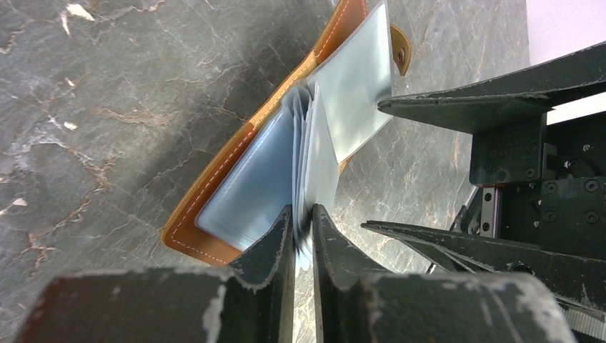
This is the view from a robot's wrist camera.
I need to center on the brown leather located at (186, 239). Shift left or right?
left
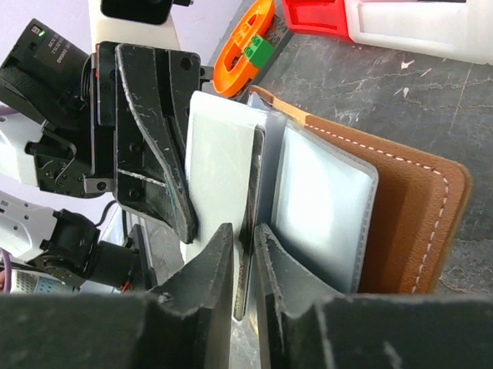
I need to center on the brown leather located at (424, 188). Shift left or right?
right
